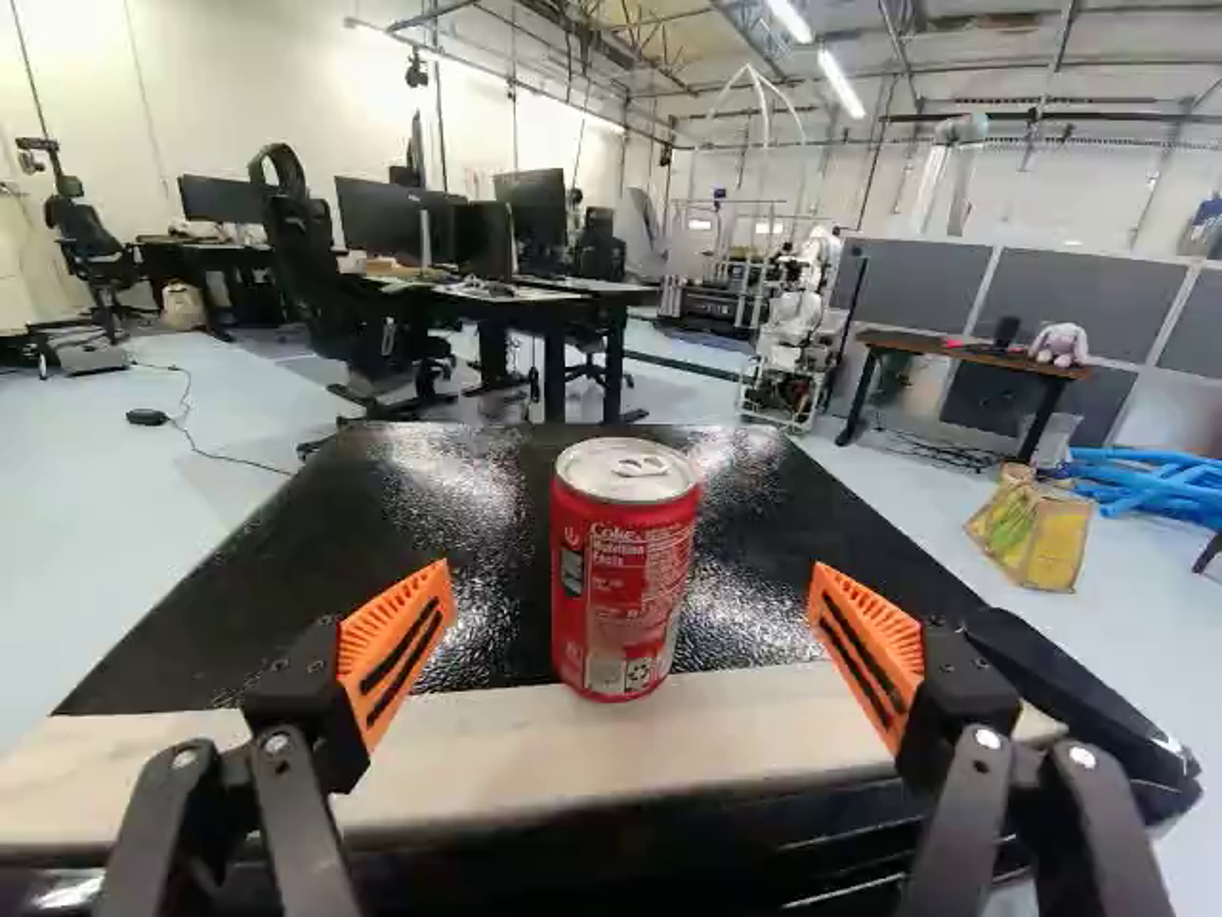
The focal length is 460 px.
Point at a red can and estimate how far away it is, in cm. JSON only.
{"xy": [625, 575], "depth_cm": 16.7}
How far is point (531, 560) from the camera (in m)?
0.30
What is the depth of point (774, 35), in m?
5.68
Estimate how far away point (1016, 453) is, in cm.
279.7
